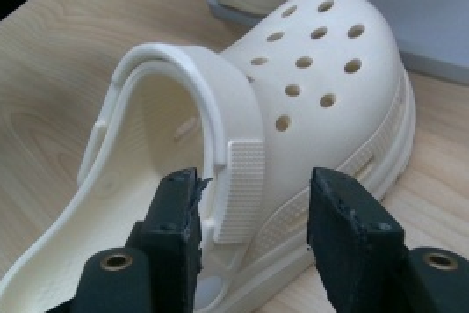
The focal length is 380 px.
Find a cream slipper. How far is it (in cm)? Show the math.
Location: (274, 108)
Opposite edges: (111, 83), (292, 277)
Size in the image = √((292 − 111)² + (277 − 83)²) = 265 px
True size ≈ 12.0 cm
Depth = focal length × true size ÷ size in the image = 380 × 12.0 ÷ 265 = 17.2 cm
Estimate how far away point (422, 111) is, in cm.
22.1
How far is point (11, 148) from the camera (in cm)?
31.1
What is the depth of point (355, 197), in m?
0.09
